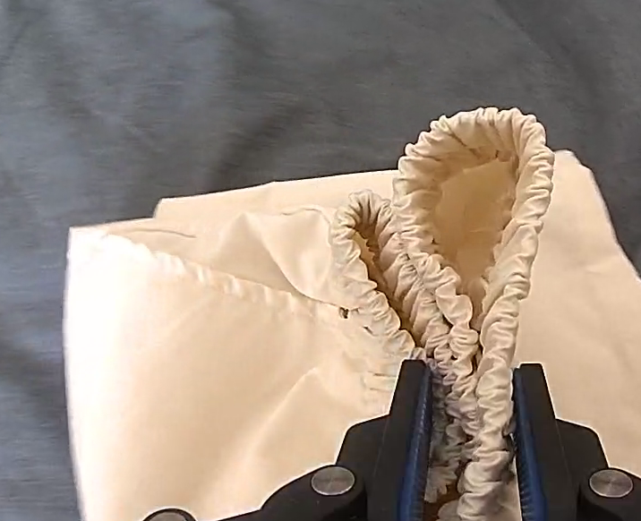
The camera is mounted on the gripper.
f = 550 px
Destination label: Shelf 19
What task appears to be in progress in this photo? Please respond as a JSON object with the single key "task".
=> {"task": "grasping or handling a cream cloth item with a gripper"}
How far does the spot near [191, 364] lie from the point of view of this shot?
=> 17.5 cm
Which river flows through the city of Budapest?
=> The Danube
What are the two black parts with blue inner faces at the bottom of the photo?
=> They are the jaws of a gripper.
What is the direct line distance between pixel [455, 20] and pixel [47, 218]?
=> 24.0 cm
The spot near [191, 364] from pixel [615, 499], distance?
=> 13.8 cm
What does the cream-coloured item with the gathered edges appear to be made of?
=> Cloth
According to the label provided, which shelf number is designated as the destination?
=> The designated destination is shelf 19.
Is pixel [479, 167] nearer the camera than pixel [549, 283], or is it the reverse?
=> Pixel [479, 167]
